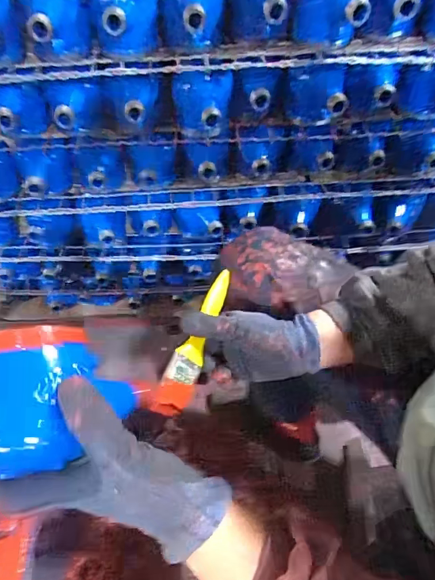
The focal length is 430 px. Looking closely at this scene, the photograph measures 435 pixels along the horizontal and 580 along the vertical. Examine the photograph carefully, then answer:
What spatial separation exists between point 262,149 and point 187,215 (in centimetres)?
15.9

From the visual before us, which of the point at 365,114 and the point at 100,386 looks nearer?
the point at 100,386

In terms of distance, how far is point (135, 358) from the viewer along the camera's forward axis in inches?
37.27

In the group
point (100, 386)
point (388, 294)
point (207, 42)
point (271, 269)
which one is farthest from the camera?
point (207, 42)

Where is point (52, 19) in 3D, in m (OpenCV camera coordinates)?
(-0.197, -0.314, 0.545)

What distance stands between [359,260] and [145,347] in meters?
0.48

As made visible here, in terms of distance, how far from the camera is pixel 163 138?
67.2 centimetres

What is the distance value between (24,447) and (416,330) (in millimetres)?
376

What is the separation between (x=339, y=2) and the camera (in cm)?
55.4

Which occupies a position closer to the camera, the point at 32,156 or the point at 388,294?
the point at 388,294

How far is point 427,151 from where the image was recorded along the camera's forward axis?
2.355 feet

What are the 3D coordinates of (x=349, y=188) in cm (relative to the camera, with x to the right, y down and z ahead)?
(21.8, -16.2, 75.6)

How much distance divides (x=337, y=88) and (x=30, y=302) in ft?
2.21

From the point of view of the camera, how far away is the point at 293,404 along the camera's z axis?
0.70 meters

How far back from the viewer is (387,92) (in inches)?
24.85

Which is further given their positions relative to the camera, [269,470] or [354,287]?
[269,470]

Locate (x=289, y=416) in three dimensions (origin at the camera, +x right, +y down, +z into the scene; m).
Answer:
(0.120, 0.214, 0.700)

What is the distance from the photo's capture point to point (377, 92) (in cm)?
62.8

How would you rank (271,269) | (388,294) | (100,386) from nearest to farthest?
(100,386) < (388,294) < (271,269)

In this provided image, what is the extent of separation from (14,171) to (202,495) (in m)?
0.60

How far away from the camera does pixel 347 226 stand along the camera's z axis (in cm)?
77.5

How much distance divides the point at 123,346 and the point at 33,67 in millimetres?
541

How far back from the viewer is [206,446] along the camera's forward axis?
0.80 metres
